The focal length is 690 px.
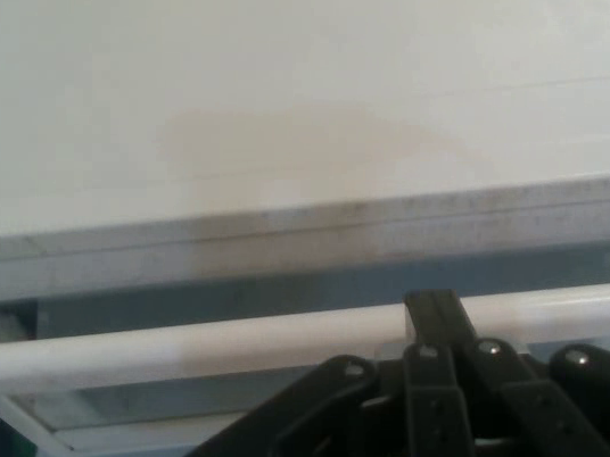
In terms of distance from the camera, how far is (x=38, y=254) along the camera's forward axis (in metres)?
0.292

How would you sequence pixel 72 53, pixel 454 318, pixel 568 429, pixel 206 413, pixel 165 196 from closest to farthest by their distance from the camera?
pixel 568 429, pixel 454 318, pixel 165 196, pixel 72 53, pixel 206 413

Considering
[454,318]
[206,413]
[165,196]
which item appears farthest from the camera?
[206,413]

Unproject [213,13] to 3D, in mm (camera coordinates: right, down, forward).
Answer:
(-46, -109, 346)

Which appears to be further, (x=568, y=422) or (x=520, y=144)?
(x=520, y=144)

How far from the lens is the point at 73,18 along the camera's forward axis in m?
0.350

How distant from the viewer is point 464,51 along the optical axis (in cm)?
32.1

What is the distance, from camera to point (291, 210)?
0.281 meters

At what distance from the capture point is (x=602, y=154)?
0.284 m

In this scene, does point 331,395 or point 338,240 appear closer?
point 331,395

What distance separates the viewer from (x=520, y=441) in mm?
111

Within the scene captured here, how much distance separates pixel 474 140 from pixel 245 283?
0.398 ft

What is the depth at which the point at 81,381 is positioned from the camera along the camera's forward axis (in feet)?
0.907

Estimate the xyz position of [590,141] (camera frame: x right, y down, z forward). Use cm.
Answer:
(11.9, -3.6, 28.8)

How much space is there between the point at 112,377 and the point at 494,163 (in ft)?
0.583

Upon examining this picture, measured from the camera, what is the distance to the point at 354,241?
30.0 centimetres

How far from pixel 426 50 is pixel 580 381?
0.723 ft

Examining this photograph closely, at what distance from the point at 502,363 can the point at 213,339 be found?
157mm

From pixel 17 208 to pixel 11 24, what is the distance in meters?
0.118

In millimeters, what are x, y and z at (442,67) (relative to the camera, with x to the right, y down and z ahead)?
(63, -74, 316)

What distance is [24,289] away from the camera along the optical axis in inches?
12.25

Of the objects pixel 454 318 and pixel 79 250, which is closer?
pixel 454 318

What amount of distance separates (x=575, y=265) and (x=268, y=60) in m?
0.176
